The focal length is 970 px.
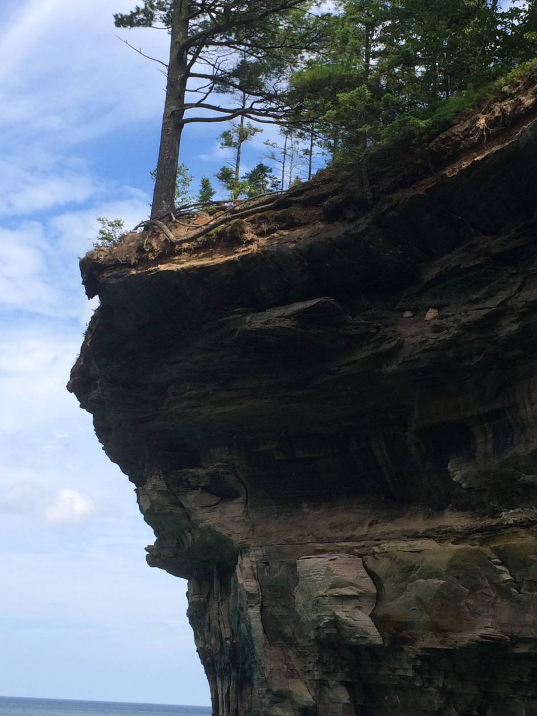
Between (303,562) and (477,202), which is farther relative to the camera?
(303,562)

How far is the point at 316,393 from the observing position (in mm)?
18412

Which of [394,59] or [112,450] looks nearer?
[394,59]

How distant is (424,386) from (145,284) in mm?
6412

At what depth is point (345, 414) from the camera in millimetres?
18476

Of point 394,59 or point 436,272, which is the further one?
point 394,59

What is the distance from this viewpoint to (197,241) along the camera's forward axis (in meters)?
20.0

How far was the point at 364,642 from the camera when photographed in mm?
16841

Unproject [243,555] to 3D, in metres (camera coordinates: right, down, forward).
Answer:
(-0.52, 4.17, 20.71)

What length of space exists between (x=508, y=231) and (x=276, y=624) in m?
9.48

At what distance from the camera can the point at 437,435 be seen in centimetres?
1685

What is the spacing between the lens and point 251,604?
2008cm

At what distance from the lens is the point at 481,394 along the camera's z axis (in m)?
15.7

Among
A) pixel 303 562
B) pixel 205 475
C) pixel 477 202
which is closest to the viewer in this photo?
pixel 477 202

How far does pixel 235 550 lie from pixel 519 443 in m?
8.33

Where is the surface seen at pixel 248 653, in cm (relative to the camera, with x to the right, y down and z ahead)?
(-42, 633, 2100)

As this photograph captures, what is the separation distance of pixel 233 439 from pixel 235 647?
503cm

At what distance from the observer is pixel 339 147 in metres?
20.2

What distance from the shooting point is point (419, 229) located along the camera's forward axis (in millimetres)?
16163

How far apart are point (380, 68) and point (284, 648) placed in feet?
39.5

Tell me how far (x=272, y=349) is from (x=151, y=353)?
147 inches

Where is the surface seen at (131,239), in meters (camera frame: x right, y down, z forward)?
(-2.97, -2.61, 21.30)

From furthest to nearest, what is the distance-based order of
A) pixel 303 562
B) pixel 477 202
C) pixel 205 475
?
pixel 205 475
pixel 303 562
pixel 477 202
